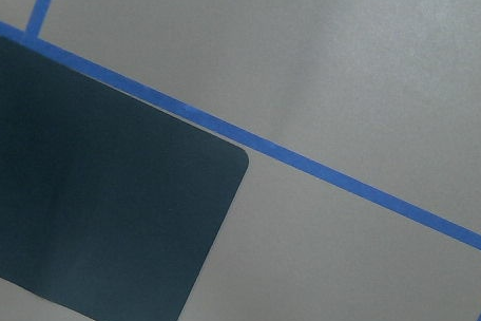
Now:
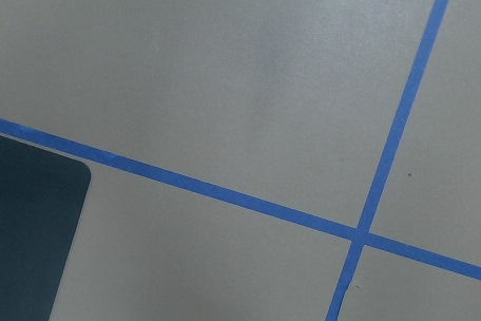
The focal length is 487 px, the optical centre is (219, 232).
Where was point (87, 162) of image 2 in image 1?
[246, 148]
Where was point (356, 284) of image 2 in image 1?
out of view
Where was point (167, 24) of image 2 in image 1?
[349, 16]
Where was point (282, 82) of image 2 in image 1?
[459, 89]
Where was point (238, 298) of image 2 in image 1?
[380, 306]
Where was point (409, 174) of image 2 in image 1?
out of view
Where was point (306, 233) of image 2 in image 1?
[461, 249]
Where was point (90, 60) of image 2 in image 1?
[264, 45]
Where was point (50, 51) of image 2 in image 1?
[225, 31]
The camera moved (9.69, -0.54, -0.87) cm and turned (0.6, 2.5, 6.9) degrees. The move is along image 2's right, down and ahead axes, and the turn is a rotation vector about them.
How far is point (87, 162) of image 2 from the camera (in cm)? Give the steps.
Same point in image 1: (246, 148)
Lens distortion: small
Corrected for the turn = (246, 148) rotated by (-0.6, -2.5, -6.9) degrees = (215, 152)
Disparity in x = 215 - 87 = 128 px
Pixels from centre = 215 - 219 = -4 px
Depth = (focal length * move right - pixels from centre * move ahead) / disparity = (487 * 9.69 - (-4) * (-0.87)) / 128 = (4719.03 - 3.48) / 128 = 4715.55 / 128 = 36.8 cm
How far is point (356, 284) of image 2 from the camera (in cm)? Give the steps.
Same point in image 1: out of view, so can't triangulate
Depth by eye: about 38.4 cm
